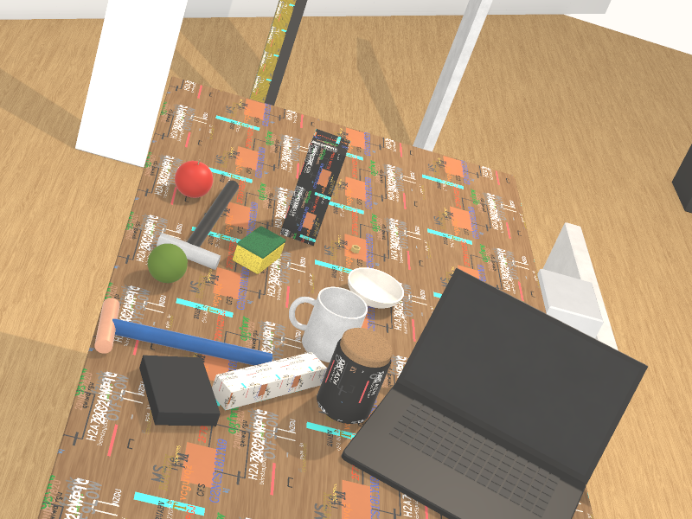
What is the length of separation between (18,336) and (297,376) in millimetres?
1314

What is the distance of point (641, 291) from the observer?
166.94 inches

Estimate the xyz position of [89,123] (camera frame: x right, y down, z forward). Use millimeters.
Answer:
(-785, -417, 3803)

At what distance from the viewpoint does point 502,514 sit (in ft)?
6.087

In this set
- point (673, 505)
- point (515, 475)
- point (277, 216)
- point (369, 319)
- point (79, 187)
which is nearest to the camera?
point (515, 475)

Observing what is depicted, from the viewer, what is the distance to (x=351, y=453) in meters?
1.862

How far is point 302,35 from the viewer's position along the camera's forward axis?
17.026ft

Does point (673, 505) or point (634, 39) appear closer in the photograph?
point (673, 505)

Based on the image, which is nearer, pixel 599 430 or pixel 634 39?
pixel 599 430

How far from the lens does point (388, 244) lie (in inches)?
96.01

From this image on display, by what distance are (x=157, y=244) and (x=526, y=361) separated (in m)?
0.666

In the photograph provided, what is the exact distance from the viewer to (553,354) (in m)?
2.013

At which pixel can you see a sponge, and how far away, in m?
(259,249), 2.197 m

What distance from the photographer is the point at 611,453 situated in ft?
11.169

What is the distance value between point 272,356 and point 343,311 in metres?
0.178

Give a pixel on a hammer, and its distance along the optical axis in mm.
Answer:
(168, 338), 1940 mm

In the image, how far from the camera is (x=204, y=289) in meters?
2.117

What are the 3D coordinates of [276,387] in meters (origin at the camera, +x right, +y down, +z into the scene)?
(-0.108, 0.197, 1.919)

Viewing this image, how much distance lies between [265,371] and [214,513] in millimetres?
294
